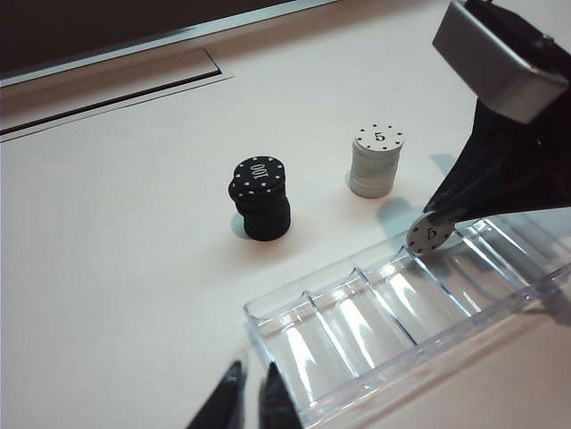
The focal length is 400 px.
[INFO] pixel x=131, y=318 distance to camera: 279 millimetres.
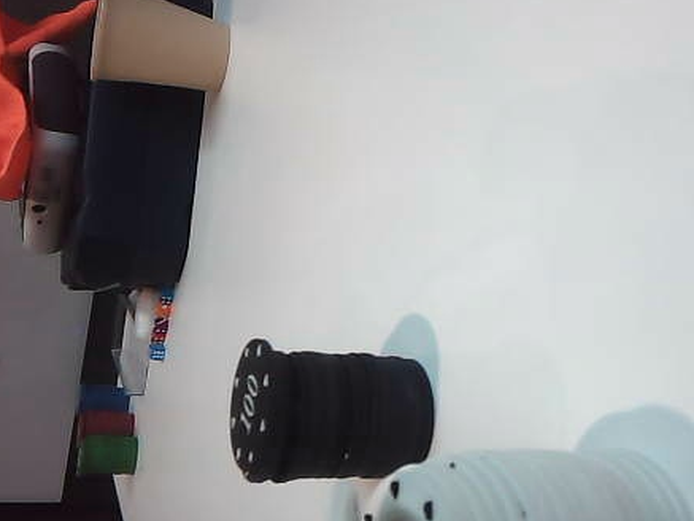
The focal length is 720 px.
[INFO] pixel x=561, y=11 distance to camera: 186 millimetres.
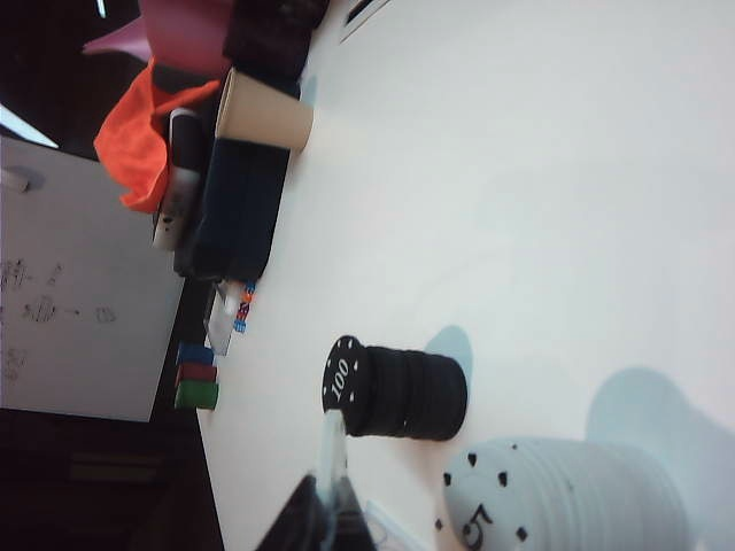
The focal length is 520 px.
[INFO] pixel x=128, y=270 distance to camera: 1901 millimetres.
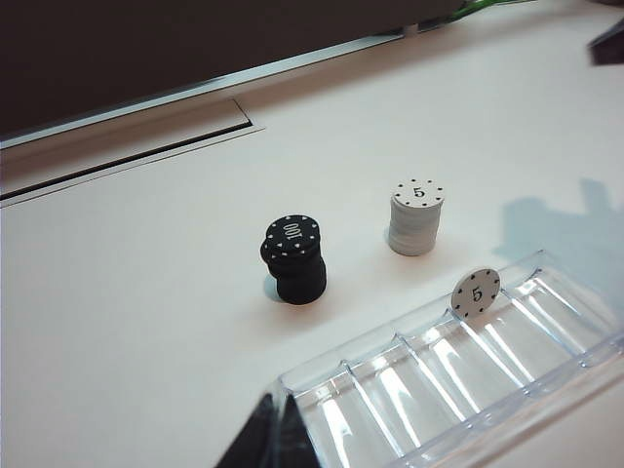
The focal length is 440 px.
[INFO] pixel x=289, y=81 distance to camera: 643 millimetres.
